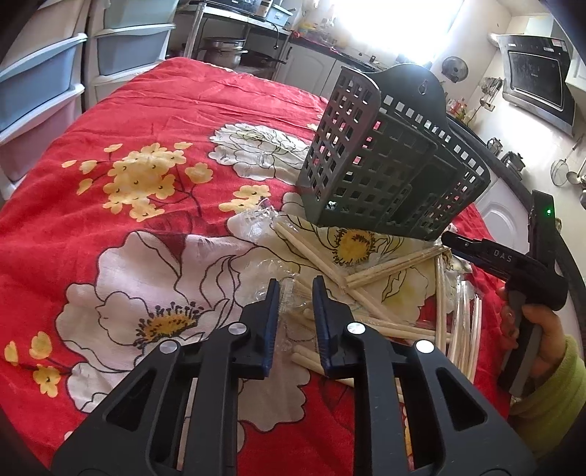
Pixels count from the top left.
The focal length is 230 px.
### How far from the spot at pixel (233, 335) is the spot at pixel (349, 325)? Report lengths in cm. A rough figure will do.
4 cm

### distance camera the spot at pixel (349, 325)
Report lengths in cm. A rough figure will do.
7 cm

### I want to know how far the spot at pixel (208, 215) is from the camera. Report lengths in cm. A rough figure will do.
15 cm

### the dark grey lattice utensil holder at (388, 161) vs the spot at pixel (295, 335), which is further away
the dark grey lattice utensil holder at (388, 161)

### How far back from the lens is the spot at pixel (241, 151)? Report lengths in cm. A rough figure will do.
21 cm

### Is the camera closer to the spot at pixel (233, 335) than to the spot at pixel (247, 197)? Yes or no?
yes

